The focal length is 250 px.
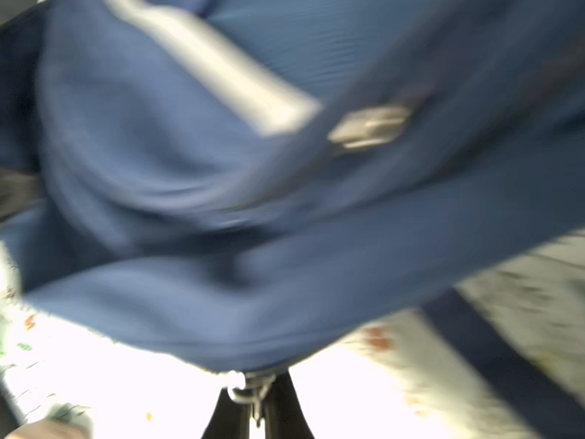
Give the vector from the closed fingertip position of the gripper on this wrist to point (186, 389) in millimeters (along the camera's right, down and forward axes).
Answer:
(-65, 68, 79)

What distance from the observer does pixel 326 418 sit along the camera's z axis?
0.498 ft

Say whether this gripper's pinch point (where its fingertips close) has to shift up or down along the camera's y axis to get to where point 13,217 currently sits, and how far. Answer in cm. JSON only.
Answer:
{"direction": "up", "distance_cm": 4.9}

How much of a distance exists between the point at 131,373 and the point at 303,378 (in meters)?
0.14

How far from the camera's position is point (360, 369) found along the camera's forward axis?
0.15 meters

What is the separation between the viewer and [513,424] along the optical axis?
13.6 centimetres

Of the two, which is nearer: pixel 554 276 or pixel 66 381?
pixel 554 276

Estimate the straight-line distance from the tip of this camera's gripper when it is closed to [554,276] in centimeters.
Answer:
14.9

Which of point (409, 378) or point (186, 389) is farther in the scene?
point (186, 389)

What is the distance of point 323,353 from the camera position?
15.8 centimetres

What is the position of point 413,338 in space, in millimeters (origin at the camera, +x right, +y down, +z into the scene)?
(66, 62, 149)

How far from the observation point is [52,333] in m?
0.21

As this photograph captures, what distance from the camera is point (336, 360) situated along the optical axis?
15.6 cm

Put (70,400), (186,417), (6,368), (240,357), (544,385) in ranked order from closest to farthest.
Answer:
(240,357) < (544,385) < (186,417) < (70,400) < (6,368)

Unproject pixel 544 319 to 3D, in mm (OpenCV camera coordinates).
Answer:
(122, 46, 139)

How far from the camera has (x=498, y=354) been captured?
0.14m

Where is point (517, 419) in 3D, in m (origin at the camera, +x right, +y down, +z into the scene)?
(0.107, 0.090, 0.135)

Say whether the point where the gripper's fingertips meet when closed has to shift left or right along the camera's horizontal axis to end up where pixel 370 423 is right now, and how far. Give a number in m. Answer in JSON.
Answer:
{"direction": "right", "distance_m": 0.056}

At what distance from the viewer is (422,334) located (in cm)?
14.8

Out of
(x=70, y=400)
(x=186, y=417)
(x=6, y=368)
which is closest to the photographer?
(x=186, y=417)

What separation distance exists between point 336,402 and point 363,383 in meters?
0.02

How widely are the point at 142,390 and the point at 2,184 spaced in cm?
17.0

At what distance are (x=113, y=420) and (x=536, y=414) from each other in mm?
268

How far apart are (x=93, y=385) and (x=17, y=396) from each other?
0.339 ft

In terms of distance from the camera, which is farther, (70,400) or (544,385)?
(70,400)

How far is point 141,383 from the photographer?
7.19 inches
